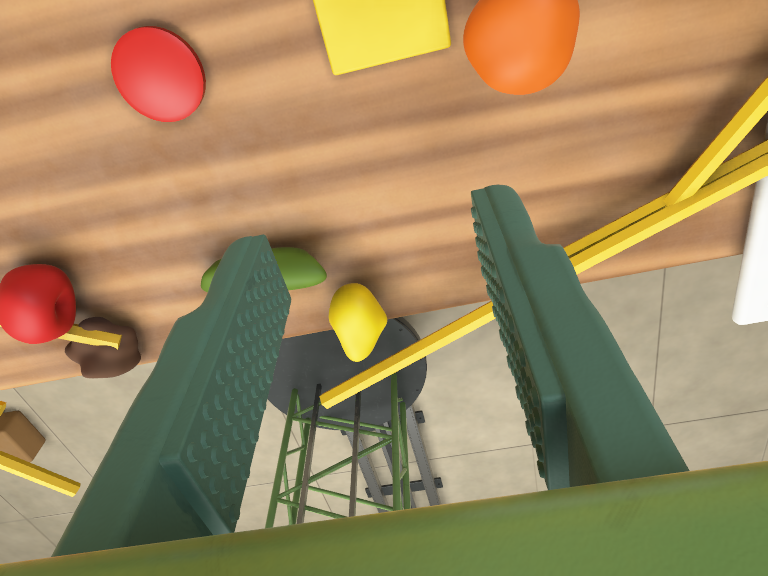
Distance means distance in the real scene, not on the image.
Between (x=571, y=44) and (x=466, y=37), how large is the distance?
65mm

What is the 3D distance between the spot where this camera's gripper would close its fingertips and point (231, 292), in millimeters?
47

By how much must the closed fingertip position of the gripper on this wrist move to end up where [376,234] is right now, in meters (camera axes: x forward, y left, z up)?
(0.348, 0.005, 0.035)

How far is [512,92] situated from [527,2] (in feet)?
0.175

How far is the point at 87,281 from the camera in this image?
52.3 centimetres

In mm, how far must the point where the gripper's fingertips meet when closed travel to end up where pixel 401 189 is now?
331

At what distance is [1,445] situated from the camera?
6.186ft

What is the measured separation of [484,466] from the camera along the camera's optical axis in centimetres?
213.4

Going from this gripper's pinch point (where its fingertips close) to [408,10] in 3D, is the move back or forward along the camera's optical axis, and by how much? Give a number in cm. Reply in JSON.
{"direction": "forward", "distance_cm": 23.6}

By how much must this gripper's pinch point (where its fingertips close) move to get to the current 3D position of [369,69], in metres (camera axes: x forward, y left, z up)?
(0.265, 0.009, 0.156)

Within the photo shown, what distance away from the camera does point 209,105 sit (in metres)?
0.425

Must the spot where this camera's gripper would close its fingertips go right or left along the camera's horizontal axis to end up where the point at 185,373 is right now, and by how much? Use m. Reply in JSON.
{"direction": "left", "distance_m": 0.033}

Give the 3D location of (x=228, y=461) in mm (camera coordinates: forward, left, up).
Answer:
(93, 28, -31)

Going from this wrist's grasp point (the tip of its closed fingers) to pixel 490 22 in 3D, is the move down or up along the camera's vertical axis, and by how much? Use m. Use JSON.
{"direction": "up", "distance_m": 0.143}

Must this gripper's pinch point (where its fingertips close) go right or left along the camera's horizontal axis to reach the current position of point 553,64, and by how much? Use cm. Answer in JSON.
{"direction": "right", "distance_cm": 10.7}

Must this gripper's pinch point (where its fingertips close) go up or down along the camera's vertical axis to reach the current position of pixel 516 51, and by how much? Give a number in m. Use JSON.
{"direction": "up", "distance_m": 0.126}

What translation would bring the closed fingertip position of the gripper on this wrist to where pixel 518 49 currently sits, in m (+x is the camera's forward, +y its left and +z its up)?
(0.166, -0.083, 0.127)

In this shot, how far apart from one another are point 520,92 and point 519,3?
2.13 inches

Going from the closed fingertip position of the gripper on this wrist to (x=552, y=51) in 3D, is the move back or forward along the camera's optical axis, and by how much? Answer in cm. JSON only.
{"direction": "forward", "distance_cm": 16.8}

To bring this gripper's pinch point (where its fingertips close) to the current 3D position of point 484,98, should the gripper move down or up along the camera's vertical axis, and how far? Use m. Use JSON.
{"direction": "up", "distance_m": 0.138}
